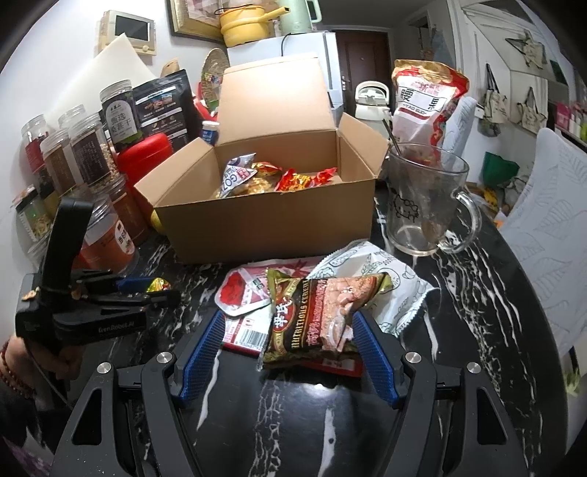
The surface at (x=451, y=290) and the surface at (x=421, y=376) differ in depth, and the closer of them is the surface at (x=421, y=376).
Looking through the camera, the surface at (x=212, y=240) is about 23.7 centimeters away.
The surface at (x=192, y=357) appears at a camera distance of 7.8 centimeters.
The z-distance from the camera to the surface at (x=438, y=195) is 16.7 centimeters.
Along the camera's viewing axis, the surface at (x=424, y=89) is 25.4 centimeters out.
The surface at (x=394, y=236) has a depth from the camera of 23.6 centimeters.
